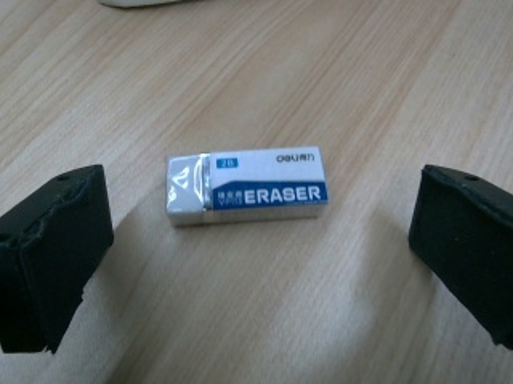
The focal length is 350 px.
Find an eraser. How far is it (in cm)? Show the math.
Position in the image: (262, 184)
Edge pixels: (167, 190), (326, 181)
Apparent span = sqrt((326 - 167)**2 + (190 - 181)**2) = 159 px
Real span ~ 4.2 cm
Distance = focal length * real span / apparent span = 350 * 4.2 / 159 = 9.2 cm
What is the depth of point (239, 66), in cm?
12.3
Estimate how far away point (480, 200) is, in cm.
6.9
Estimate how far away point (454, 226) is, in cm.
7.5
